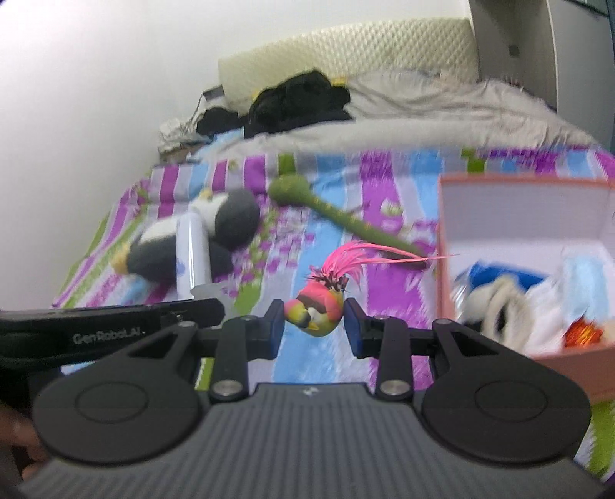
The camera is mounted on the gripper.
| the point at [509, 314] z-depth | 0.211 meters |
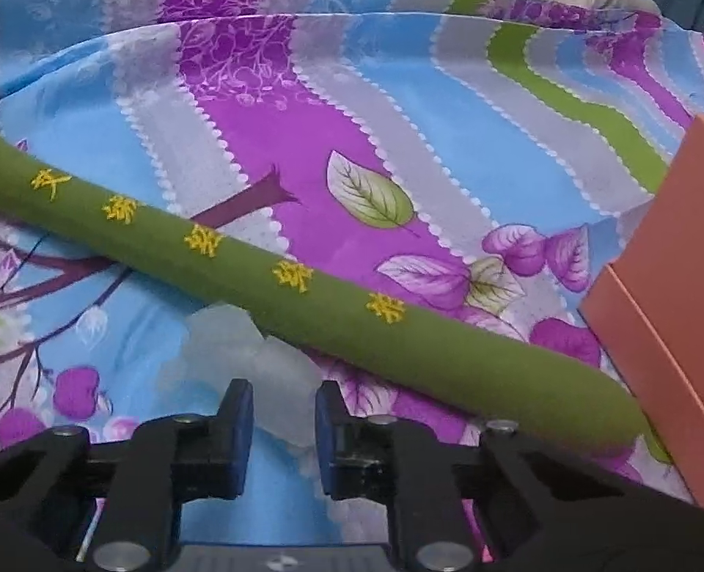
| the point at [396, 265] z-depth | 0.249 meters |
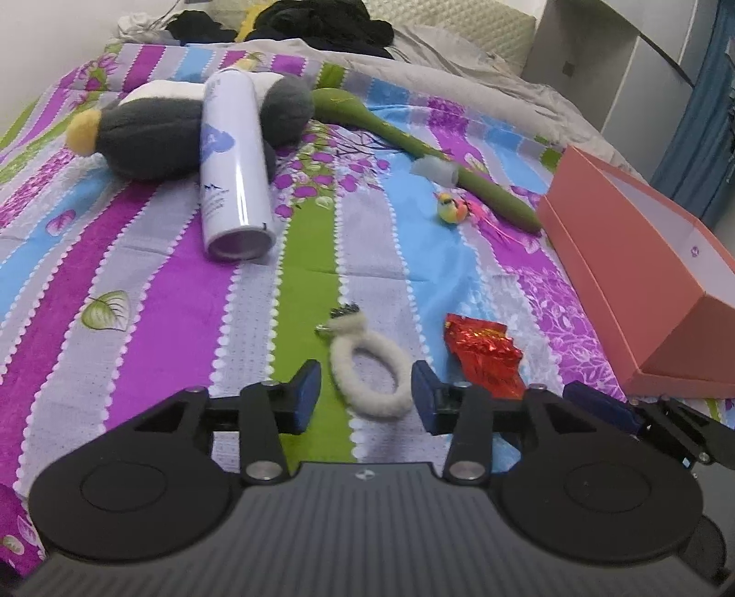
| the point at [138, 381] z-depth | 0.168 meters |
